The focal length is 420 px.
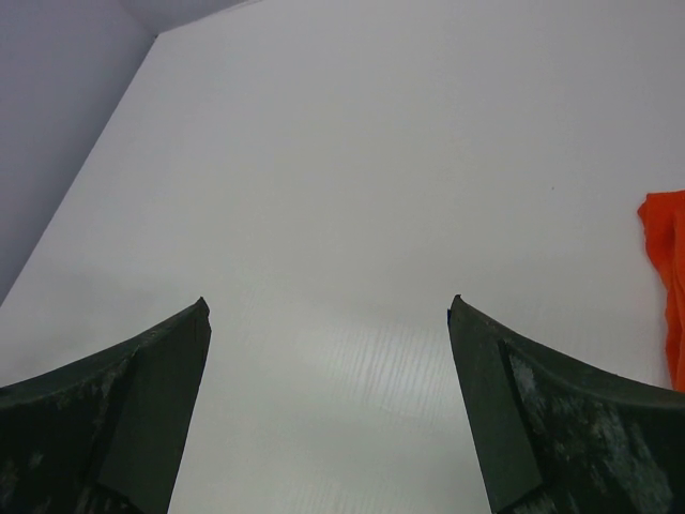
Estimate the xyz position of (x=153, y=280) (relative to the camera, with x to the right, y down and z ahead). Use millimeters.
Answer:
(-218, 24, 483)

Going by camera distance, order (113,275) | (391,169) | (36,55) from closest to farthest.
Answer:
(391,169) < (113,275) < (36,55)

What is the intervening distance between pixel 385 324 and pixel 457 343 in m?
0.190

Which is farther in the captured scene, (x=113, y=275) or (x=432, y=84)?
(x=113, y=275)

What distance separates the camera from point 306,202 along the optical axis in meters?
0.428

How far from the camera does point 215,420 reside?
366 mm

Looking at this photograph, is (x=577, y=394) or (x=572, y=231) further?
(x=572, y=231)

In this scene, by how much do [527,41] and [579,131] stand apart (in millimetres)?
123

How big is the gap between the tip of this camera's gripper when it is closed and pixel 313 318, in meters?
0.220

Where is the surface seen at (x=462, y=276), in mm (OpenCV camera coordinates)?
(91, 14, 322)

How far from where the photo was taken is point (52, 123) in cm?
75.0

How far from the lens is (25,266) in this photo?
65.1 cm

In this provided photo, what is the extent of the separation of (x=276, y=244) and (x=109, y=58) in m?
0.676

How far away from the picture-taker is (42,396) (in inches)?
2.95

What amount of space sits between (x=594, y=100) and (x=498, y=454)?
1.104 feet

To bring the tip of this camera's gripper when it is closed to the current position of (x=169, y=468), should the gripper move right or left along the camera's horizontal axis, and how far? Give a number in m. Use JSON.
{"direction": "left", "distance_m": 0.043}

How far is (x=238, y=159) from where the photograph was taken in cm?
51.0

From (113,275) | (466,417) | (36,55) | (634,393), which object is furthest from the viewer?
(36,55)

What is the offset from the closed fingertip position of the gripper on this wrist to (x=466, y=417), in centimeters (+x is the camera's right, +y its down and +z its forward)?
(8.7, 8.6, 13.1)

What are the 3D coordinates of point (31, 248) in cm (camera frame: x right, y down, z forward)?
(-54.3, -1.7, 72.9)

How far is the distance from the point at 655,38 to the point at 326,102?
309 millimetres

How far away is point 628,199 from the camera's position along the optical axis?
0.965ft

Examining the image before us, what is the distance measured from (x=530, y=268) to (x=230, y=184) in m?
0.341

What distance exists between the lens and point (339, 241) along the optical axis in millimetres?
388

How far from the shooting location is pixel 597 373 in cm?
8.7

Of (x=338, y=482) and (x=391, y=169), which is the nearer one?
(x=338, y=482)

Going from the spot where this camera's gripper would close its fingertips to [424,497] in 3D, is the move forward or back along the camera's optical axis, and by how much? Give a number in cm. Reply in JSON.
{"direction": "forward", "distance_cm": 12.2}
